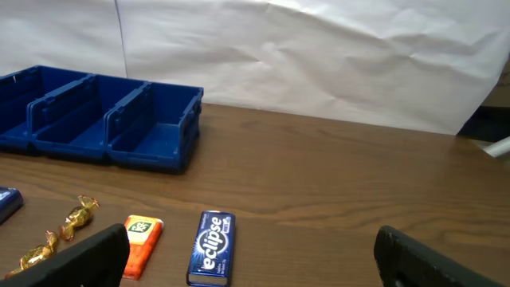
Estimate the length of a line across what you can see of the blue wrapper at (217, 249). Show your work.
True span ≈ 3.7 cm
Endpoints: (193, 247), (232, 251)
Apparent span = √((232 − 193)² + (251 − 247)²) = 39 px
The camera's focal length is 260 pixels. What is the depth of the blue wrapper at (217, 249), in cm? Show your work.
Depth = focal length × true span / apparent span = 260 × 3.7 / 39 = 24.7 cm
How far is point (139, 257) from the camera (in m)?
0.092
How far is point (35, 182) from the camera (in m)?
0.330
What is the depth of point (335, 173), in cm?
43.6
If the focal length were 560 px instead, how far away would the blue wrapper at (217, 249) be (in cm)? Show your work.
Depth = focal length × true span / apparent span = 560 × 3.7 / 39 = 53.1 cm
